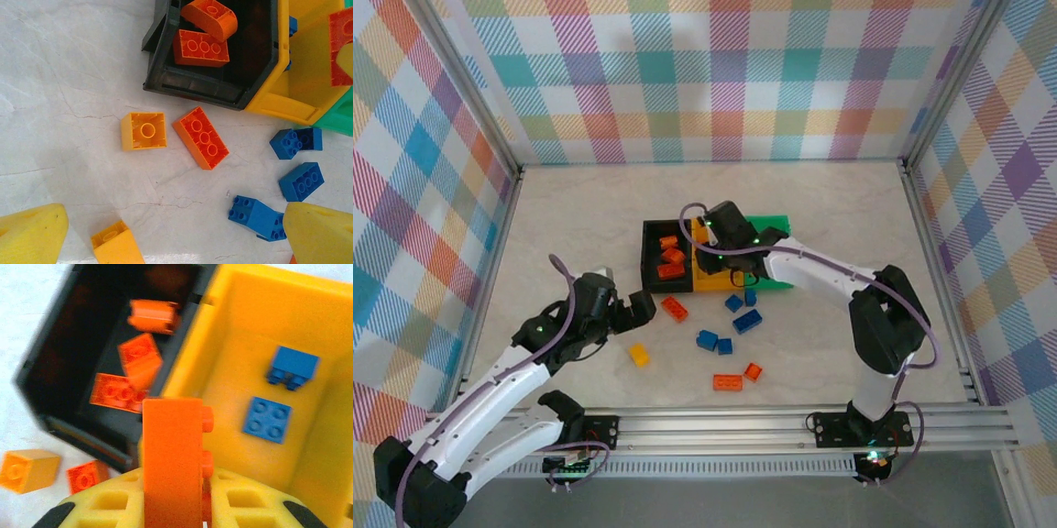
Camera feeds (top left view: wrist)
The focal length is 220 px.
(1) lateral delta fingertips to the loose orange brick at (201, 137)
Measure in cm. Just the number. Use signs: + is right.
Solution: 3.0
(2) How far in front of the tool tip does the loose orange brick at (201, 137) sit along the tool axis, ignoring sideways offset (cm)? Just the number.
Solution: 14.7
